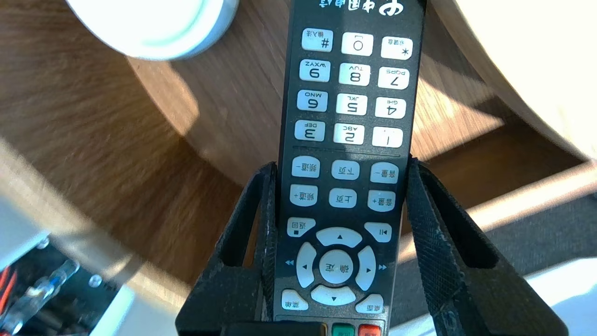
### Which sits in front relative to the camera, the spot at pixel <195, 243> or the spot at pixel <375, 312>? Use a full sentence.
The nearer to the camera, of the spot at pixel <195, 243> and the spot at pixel <375, 312>, is the spot at pixel <375, 312>.

### What is the distance between the camera and the spot at pixel <306, 242>? Use a full sentence.
In this image, the depth of the spot at pixel <306, 242> is roughly 4.1 in.

### What's the depth of the spot at pixel <455, 226> in this frame? Use a full sentence.
The spot at pixel <455, 226> has a depth from the camera of 3.2 in.

### how far between the spot at pixel <507, 194> and the spot at pixel <528, 142>
Use a full sentence.
A string stretched from the spot at pixel <507, 194> to the spot at pixel <528, 142> would measure 1.7 in.

